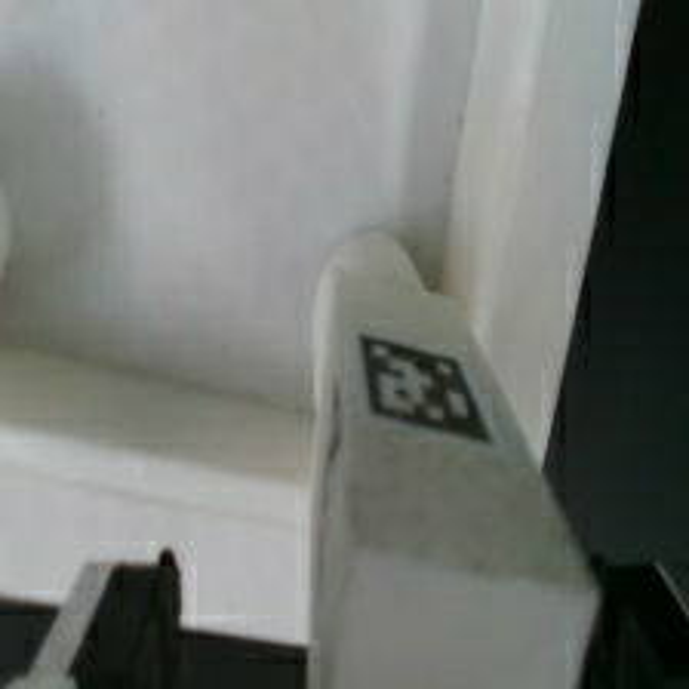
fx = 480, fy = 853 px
point <253, 176> observed depth ... 136 millimetres.
point <16, 281> distance from viewpoint ... 136 millimetres.
point <629, 327> depth estimate ... 158 millimetres.
point <278, 438> distance from viewpoint ... 140 millimetres.
sensor-to-point <278, 302> distance ... 144 millimetres.
